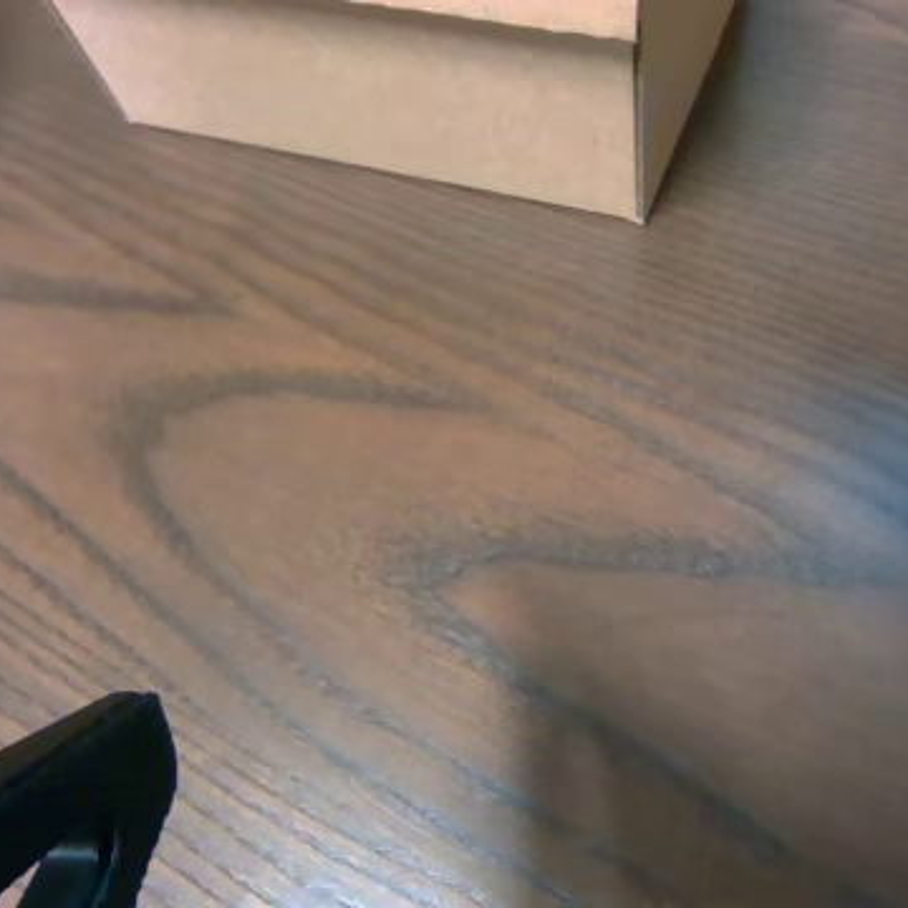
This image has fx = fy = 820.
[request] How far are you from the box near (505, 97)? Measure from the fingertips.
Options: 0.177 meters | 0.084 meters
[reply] 0.177 meters
